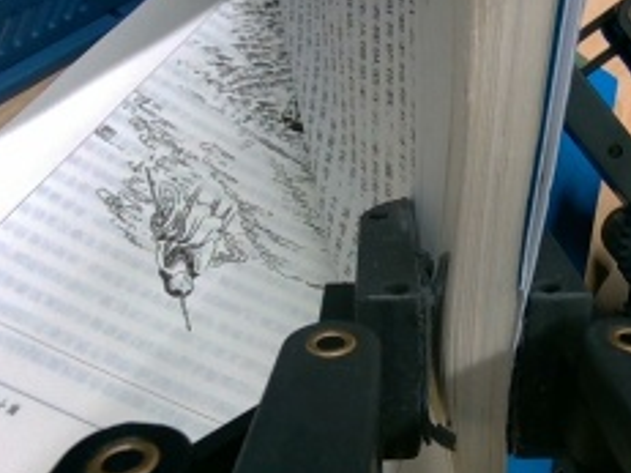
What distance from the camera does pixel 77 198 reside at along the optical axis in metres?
0.204

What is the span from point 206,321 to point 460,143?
133 mm

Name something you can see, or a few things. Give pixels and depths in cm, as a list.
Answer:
- blue cover (555, 97): 7.4 cm
- drawing (140, 239): 20.3 cm

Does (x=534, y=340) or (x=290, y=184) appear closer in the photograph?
(x=534, y=340)

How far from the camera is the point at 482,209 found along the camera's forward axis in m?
0.079

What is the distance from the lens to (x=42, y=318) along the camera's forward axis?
0.605ft

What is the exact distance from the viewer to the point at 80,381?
0.586 feet

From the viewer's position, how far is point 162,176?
0.216 meters

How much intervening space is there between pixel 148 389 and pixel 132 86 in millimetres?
111

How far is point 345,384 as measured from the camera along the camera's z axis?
0.069m

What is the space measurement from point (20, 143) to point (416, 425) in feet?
0.573

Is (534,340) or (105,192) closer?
(534,340)

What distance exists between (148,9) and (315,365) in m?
0.211

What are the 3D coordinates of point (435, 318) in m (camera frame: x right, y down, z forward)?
(0.019, 0.013, 0.089)

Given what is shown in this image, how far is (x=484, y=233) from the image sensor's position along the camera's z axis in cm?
8.0

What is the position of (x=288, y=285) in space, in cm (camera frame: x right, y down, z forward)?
(-0.9, 1.7, 20.9)

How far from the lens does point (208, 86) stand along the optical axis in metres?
0.238

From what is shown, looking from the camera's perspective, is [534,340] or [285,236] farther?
[285,236]
